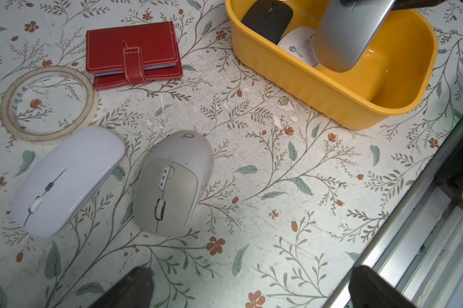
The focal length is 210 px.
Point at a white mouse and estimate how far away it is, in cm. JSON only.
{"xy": [178, 167], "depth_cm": 19.8}
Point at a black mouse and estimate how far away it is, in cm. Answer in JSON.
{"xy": [268, 17], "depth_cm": 28.7}
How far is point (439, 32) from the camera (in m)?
0.353
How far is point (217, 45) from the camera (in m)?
0.295
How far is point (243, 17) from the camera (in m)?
0.285
